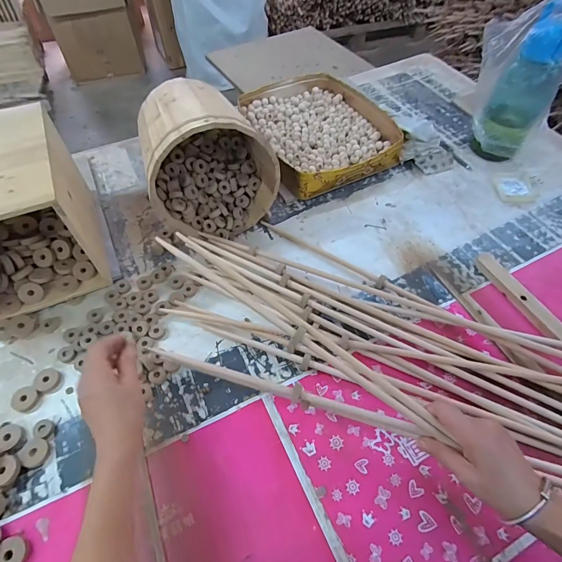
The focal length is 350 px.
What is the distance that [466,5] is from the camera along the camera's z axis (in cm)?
130.7

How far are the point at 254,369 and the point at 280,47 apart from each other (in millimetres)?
1497

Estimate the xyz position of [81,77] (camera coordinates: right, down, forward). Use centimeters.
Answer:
(-120.1, -122.6, 210.2)

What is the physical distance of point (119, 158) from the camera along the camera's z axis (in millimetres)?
835

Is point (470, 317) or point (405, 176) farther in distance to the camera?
point (405, 176)

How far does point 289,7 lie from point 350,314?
89.03 inches

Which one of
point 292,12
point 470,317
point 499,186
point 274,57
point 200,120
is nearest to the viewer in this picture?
point 200,120

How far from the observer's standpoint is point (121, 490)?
1.148 feet

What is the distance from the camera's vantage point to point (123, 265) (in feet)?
2.153

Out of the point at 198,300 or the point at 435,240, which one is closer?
the point at 198,300

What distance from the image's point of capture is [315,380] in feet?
1.732

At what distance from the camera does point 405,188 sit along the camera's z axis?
765mm

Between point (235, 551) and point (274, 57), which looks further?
point (274, 57)

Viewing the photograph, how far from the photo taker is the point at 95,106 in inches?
78.64

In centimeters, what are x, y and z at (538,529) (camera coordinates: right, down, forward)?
(24.4, 23.6, 33.1)

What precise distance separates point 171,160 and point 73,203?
0.611 feet

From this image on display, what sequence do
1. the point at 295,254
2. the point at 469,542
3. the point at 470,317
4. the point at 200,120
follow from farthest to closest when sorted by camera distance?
1. the point at 295,254
2. the point at 470,317
3. the point at 200,120
4. the point at 469,542

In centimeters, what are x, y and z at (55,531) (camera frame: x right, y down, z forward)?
(-27.4, 30.4, 42.3)

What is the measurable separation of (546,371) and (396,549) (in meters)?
0.334

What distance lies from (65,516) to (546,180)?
3.408 ft

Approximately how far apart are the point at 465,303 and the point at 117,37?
2.355 metres

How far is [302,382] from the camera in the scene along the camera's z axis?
1.730ft

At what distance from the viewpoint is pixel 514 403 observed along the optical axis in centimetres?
49.1
